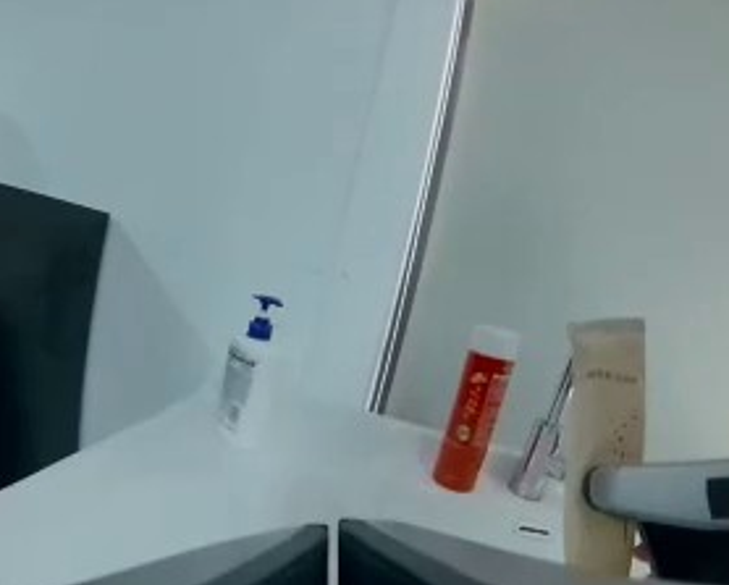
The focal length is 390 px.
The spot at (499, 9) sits 75 centimetres from the camera.
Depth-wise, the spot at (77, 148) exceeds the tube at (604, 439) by 46 centimetres.
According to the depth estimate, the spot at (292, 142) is 60 centimetres from the camera.
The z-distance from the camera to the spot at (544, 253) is 72 centimetres.
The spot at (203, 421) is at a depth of 49 centimetres.
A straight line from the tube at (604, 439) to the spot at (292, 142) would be 57 centimetres long.
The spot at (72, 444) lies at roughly 62 centimetres from the camera.
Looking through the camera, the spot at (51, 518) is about 22 centimetres away.
